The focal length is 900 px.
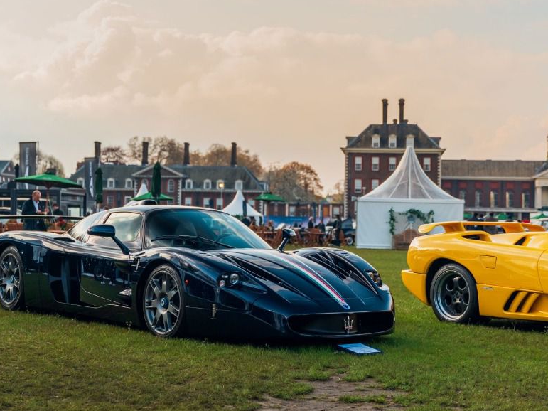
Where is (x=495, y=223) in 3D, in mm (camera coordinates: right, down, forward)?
(2831, 230, 11844)

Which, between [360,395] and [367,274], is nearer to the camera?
[360,395]

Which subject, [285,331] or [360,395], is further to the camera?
[285,331]

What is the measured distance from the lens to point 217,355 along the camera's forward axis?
764 centimetres

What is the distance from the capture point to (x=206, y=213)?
988 centimetres

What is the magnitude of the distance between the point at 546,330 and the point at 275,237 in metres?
24.8

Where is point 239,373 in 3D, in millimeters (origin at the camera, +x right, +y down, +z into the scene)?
(-267, 1277, 6867)

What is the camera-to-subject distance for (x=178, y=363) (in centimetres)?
721

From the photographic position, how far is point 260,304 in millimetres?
8003

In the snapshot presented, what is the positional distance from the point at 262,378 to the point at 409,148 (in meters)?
38.8

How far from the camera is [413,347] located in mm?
8570

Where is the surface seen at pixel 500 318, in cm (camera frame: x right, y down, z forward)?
(271, 136, 1114)

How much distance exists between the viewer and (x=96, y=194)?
37.2 meters

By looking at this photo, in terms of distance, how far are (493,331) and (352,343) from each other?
2.27 meters

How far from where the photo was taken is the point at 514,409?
5878 mm

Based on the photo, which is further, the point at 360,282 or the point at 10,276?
the point at 10,276

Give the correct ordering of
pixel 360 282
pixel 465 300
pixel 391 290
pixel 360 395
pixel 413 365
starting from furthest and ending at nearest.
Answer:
pixel 391 290 → pixel 465 300 → pixel 360 282 → pixel 413 365 → pixel 360 395

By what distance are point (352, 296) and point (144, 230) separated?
7.65ft

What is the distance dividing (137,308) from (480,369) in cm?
342

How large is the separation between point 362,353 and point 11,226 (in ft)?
61.1

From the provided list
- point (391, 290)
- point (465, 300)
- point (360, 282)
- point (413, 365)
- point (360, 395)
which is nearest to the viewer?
point (360, 395)

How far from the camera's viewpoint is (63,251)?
1002 centimetres

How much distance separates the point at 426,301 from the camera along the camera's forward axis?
1106cm
